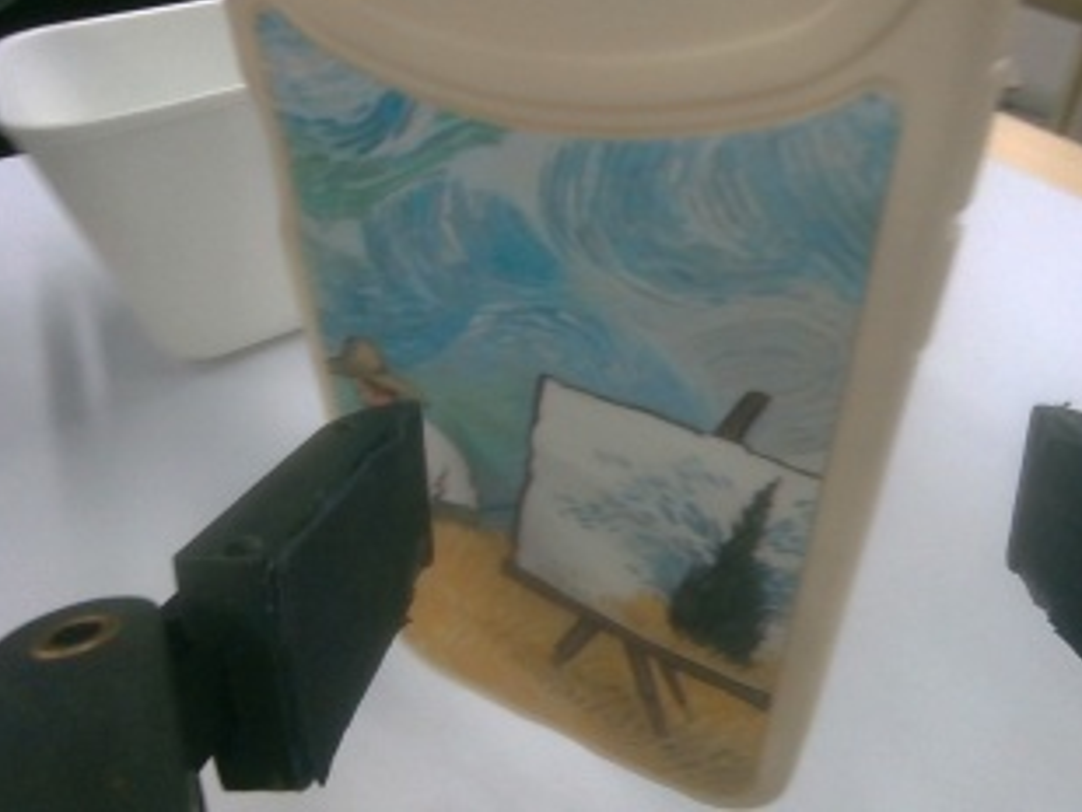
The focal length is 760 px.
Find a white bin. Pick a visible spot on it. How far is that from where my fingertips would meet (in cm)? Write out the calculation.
Where the fingertips would meet: pixel (709, 450), depth ~ 11.2 cm
White bin: pixel (201, 243), depth ~ 24.4 cm
Forward = object depth - fingertip depth = 24.4 - 11.2 = 13.2 cm
Right of the fingertips ~ -15.4 cm
Down from the fingertips ~ -5.7 cm
Straight-line distance = sqrt(forward**2 + right**2 + down**2) = sqrt(13.2**2 + (-15.4)**2 + (-5.7)**2) = 21.1 cm
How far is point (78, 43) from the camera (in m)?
0.276
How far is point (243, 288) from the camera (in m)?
0.261
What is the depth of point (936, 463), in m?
0.240
